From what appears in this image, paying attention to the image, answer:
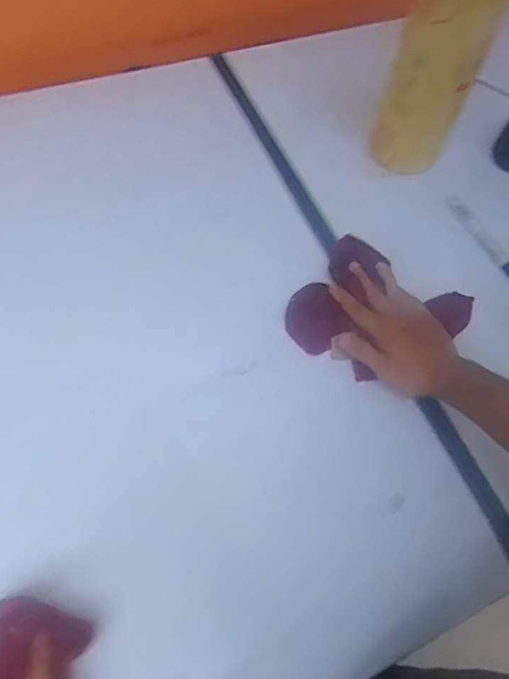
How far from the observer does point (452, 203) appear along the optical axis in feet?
2.469

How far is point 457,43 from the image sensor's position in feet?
1.855

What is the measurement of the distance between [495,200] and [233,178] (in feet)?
1.272

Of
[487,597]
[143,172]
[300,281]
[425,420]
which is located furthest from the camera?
[143,172]

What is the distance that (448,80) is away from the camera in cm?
60.7

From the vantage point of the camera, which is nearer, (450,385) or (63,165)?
(450,385)

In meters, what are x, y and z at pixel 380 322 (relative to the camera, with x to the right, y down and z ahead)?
(0.145, -0.020, 0.612)

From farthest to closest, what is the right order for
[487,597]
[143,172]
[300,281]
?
[143,172] > [300,281] > [487,597]

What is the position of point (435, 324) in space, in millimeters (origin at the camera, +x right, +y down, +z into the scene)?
(208, -18, 608)

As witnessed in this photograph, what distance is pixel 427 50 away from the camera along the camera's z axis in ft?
1.955

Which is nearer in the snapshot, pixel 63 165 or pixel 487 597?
pixel 487 597

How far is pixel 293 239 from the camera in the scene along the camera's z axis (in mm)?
701

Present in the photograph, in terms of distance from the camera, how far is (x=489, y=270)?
0.712 metres

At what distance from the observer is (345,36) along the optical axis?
2.253ft

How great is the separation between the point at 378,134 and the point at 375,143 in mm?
16

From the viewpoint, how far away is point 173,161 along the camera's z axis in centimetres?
74.2

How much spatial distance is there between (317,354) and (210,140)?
356mm

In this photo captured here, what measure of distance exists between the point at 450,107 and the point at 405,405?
368 mm

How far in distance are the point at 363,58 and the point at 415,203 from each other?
211mm

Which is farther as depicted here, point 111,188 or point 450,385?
point 111,188

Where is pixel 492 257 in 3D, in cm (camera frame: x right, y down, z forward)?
(31.9, -11.0, 70.4)

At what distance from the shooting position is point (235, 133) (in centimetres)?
75.6

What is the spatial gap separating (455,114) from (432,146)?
0.160 feet
